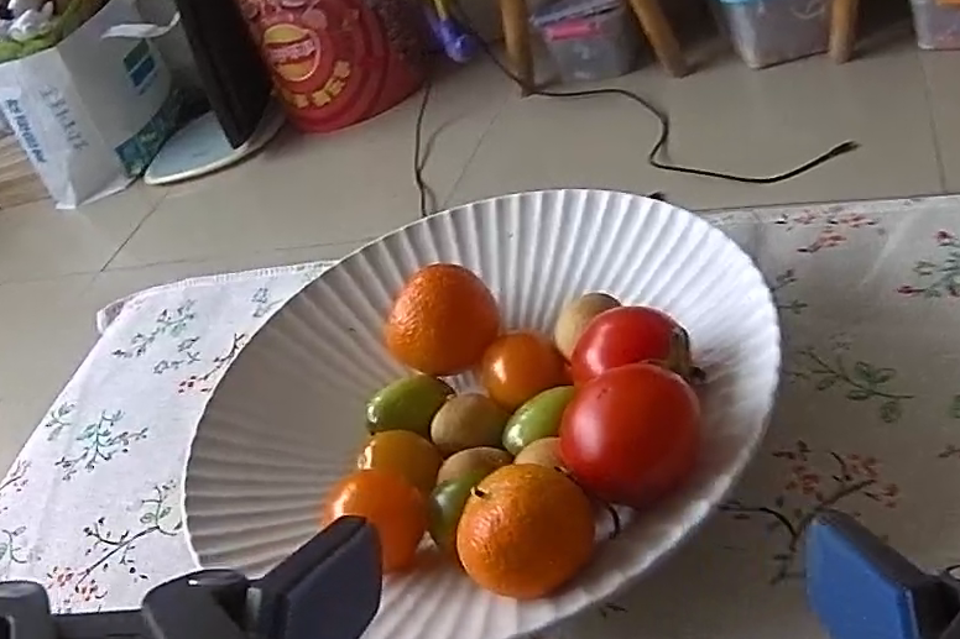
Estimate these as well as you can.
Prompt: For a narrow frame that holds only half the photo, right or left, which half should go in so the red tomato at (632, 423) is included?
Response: right

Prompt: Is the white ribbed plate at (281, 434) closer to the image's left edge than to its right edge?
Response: yes

